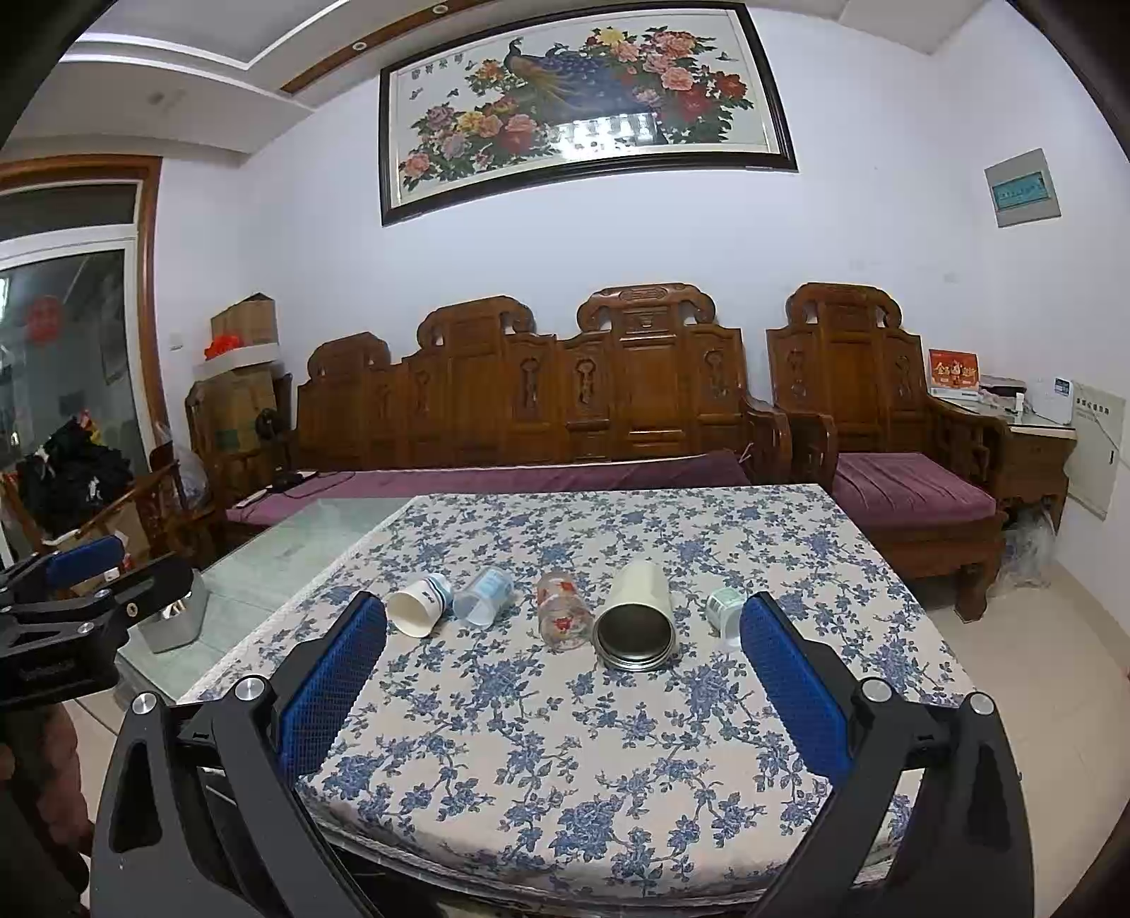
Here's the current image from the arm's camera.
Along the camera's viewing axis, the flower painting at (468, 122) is 144 centimetres out.
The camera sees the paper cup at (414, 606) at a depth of 53 centimetres.
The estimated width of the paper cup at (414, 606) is 6 centimetres.
